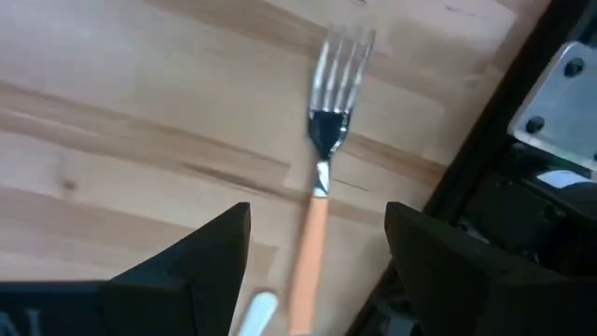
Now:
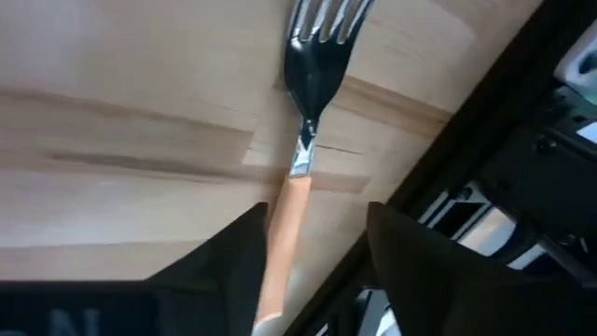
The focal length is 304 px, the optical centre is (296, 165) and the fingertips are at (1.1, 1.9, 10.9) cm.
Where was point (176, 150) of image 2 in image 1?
[243, 170]
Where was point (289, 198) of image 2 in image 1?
[313, 213]
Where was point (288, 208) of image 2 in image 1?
[313, 221]
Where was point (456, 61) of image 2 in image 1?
[436, 126]
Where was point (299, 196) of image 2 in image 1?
[321, 213]
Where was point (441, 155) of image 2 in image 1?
[440, 196]
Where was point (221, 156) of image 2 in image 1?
[268, 178]
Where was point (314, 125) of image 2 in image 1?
[327, 162]
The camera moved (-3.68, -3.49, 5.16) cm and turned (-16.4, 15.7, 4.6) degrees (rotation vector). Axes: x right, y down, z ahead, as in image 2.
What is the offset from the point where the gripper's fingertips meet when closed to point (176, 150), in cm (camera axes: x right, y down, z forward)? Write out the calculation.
Same point in image 1: (243, 170)
Lens distortion: small
Corrected for the turn = (243, 170) rotated by (16.4, -15.7, -4.6) degrees = (143, 85)
Disparity in y = 85 - 150 = -65 px
Pixels from centre = 85 - 165 = -80 px
Depth = (focal length * move down - pixels from centre * move ahead) / disparity = (304 * (-3.49) - (-80) * 5.16) / (-65) = (-1060.96 - (-412.8)) / (-65) = -648.16 / (-65) = 10.0 cm
Right of the camera = (x - centre x) * depth / focal length = (176 - 296) * 10.0 / 304 = -3.9 cm
Down from the camera = (y - centre y) * depth / focal length = (150 - 165) * 10.0 / 304 = -0.5 cm
Offset = (right, down, depth) - fingertips = (-3.9, -0.5, 10.0) - (1.1, 1.9, 10.9) = (-5.0, -2.4, -0.9) cm
Between the fingers? no
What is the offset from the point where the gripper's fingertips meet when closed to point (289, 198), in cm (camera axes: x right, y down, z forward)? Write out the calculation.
Same point in image 1: (313, 213)
Lens distortion: small
Corrected for the turn = (313, 213) rotated by (16.4, -15.7, -4.6) degrees = (229, 127)
Disparity in y = 127 - 198 = -71 px
Pixels from centre = 127 - 165 = -38 px
Depth = (focal length * move down - pixels from centre * move ahead) / disparity = (304 * (-3.49) - (-38) * 5.16) / (-71) = (-1060.96 - (-196.08)) / (-71) = -864.88 / (-71) = 12.2 cm
Right of the camera = (x - centre x) * depth / focal length = (289 - 296) * 12.2 / 304 = -0.3 cm
Down from the camera = (y - centre y) * depth / focal length = (198 - 165) * 12.2 / 304 = 1.3 cm
Offset = (right, down, depth) - fingertips = (-0.3, 1.3, 12.2) - (1.1, 1.9, 10.9) = (-1.4, -0.6, 1.3) cm
Between the fingers? maybe
